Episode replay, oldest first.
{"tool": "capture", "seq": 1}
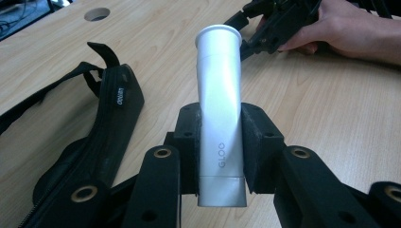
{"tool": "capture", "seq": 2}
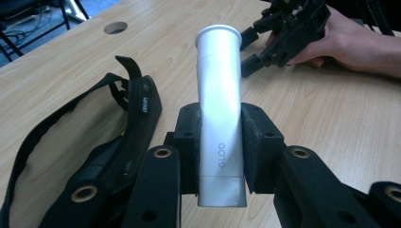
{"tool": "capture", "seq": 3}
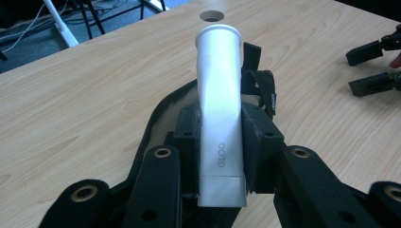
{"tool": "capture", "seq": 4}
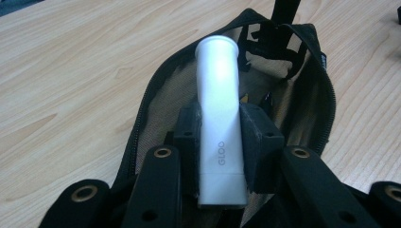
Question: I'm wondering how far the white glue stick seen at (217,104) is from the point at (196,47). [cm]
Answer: ~4.5 centimetres

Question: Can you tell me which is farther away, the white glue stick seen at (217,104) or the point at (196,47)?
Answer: It's the point at (196,47).

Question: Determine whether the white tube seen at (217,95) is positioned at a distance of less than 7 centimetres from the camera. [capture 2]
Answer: No

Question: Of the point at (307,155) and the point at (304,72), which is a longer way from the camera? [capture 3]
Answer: I think the point at (304,72).

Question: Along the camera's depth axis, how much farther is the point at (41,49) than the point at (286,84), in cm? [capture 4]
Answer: The point at (41,49) sits 3.5 centimetres further back.

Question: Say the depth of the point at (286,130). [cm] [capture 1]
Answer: The depth is 23.5 centimetres.

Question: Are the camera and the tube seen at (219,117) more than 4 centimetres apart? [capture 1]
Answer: Yes

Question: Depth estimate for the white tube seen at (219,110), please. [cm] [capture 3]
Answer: About 10.2 centimetres from the camera.

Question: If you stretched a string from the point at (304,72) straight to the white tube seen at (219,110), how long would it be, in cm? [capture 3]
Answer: About 26.0 centimetres.

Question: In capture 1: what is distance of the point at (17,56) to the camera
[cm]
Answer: 33.2 centimetres.

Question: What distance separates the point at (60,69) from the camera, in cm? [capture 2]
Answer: Its depth is about 35.3 centimetres.

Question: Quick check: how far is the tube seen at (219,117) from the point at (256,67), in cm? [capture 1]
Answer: I'd say 21.8 centimetres.

